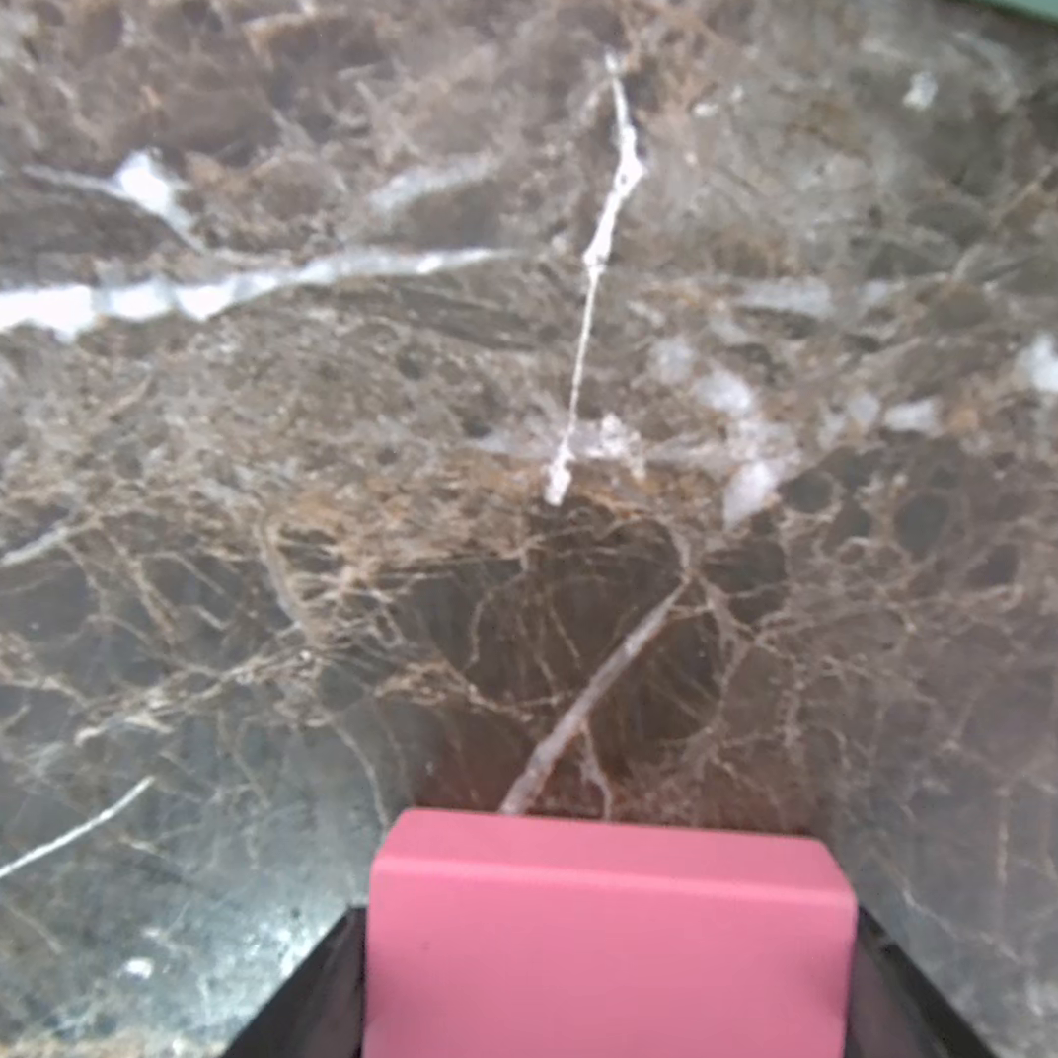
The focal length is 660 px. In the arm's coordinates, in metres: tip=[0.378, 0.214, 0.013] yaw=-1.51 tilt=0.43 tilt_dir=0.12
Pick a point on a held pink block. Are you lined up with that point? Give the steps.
Held pink block: pixel (607, 1001)
Spot straight below the gripper: (602, 947)
Error right in the image ≈ 0.001 m
Error up in the image ≈ 0.001 m
Image right, in the arm's axes = (cos(yaw), sin(yaw)) = (cos(-1.51), sin(-1.51)) = (0.061, -0.998)
Image up, in the arm's axes = (-sin(yaw), cos(yaw)) = (0.998, 0.061)
Move = error right · image right + error up · image up = 0.001 · (0.061, -0.998) + 0.001 · (0.998, 0.061) = (0.001, -0.001) m
Goal = tip + move = (0.378, 0.214) + (0.001, -0.001) = (0.379, 0.213) m
Distance to move = √(0.001² + (-0.001)²) = 0.001 m
Lined up (within 0.02 m)? 0.001 < 0.02, so yes
